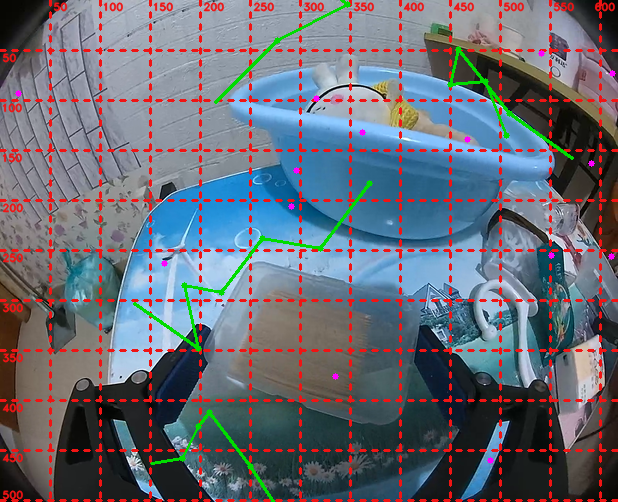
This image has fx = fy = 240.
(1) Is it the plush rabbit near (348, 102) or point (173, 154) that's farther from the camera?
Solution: point (173, 154)
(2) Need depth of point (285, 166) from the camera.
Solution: around 6.3 inches
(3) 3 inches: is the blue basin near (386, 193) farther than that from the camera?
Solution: yes
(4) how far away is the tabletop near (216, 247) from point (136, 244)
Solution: around 3.9 inches
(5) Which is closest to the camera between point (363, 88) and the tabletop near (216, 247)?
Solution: point (363, 88)
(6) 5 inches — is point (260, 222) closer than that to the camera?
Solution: no
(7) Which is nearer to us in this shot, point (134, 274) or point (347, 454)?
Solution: point (347, 454)
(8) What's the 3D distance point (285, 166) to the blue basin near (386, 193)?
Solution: around 3.1 inches
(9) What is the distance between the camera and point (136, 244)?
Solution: around 7.5 inches
